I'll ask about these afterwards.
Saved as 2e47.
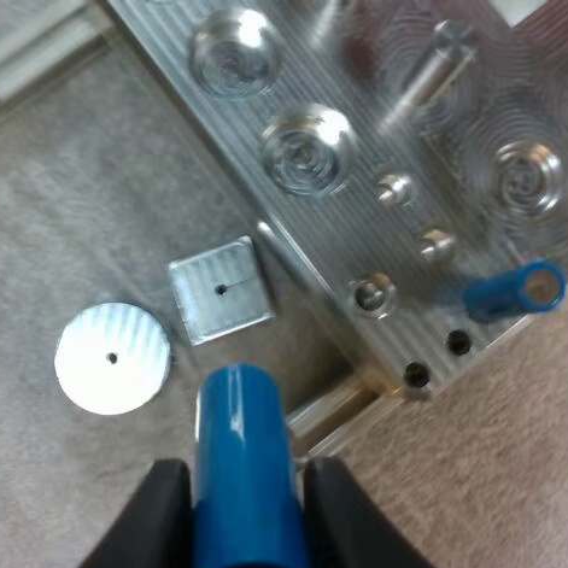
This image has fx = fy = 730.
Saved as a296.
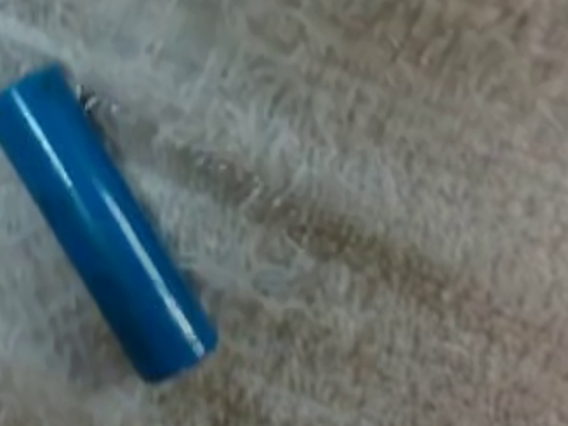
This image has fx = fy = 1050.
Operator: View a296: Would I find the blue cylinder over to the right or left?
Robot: left
